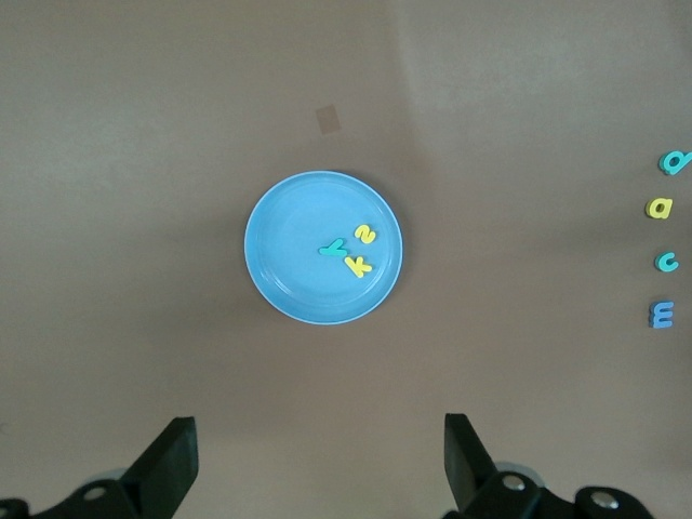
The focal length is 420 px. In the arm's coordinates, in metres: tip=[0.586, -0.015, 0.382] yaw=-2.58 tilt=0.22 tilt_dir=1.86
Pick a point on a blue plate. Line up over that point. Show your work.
Blue plate: pixel (322, 275)
Spot straight below the gripper: (358, 224)
Offset right in the picture ~ -0.048 m
Offset up in the picture ~ -0.068 m
Picture right, in the arm's axes = (cos(yaw), sin(yaw)) = (cos(-2.58), sin(-2.58)) = (-0.846, -0.533)
Picture up, in the arm's axes = (-sin(yaw), cos(yaw)) = (0.533, -0.846)
Move = offset right * picture right + offset up * picture up = -0.048 * (-0.846, -0.533) + (-0.068) * (0.533, -0.846) = (0.004, 0.083) m
New position = tip + move = (0.586, -0.015) + (0.004, 0.083) = (0.590, 0.068) m
Distance to move = sqrt(0.004**2 + 0.083**2) = 0.083 m
Lined up before moving (within 0.02 m)? 0.083 >= 0.02, so no
